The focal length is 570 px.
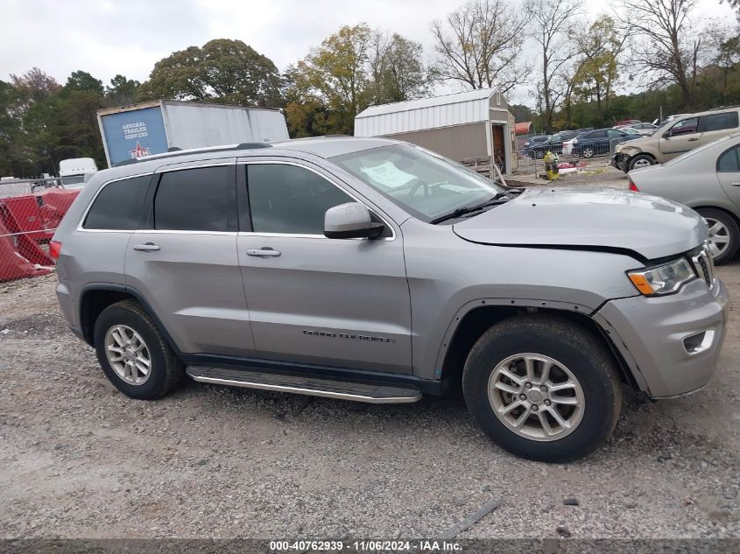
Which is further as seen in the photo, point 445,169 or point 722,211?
point 722,211

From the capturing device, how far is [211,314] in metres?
3.93

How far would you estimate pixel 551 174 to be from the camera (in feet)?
65.3

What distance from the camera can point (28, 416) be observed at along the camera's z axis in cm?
456

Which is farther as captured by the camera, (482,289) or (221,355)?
(221,355)

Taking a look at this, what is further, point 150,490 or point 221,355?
point 221,355

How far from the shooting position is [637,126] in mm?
39594

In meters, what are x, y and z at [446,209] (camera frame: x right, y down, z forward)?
(0.47, -0.42, 3.55)

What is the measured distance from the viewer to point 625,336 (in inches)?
108

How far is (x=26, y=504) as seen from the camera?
3320 millimetres

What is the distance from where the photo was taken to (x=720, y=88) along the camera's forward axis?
4372 centimetres

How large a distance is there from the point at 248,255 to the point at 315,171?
0.70 m

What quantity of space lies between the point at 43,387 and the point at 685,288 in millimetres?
5125

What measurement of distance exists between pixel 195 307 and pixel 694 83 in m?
50.1

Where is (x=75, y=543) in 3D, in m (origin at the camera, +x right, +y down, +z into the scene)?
(-1.51, 1.37, 2.92)

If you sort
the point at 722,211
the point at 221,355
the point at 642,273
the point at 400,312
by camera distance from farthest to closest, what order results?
the point at 722,211 → the point at 221,355 → the point at 400,312 → the point at 642,273

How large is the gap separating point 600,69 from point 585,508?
2299 inches

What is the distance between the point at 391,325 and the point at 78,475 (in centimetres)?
220

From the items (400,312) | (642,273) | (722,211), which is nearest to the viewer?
(642,273)

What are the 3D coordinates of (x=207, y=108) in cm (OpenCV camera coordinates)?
(-460, -477, 1614)

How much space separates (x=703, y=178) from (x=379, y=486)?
540 centimetres

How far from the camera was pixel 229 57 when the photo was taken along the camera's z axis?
53469 millimetres

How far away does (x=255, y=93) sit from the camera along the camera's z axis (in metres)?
54.4
